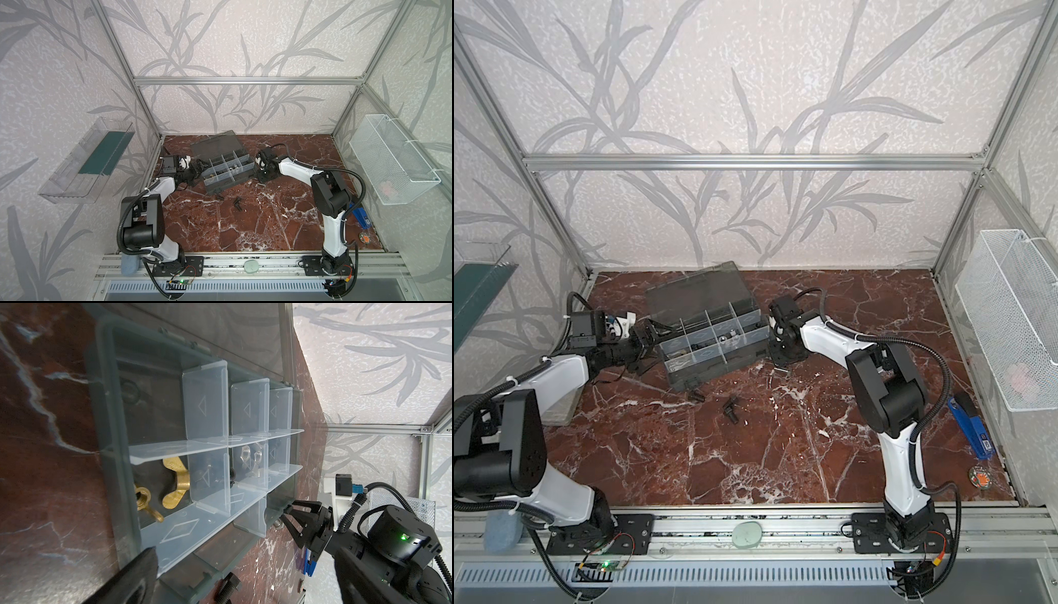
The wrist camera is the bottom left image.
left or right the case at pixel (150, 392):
Left
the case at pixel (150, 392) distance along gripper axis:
3.7 inches
